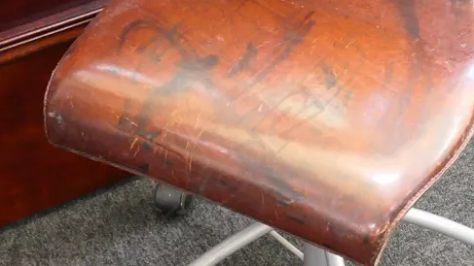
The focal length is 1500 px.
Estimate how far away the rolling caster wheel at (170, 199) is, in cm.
201.5
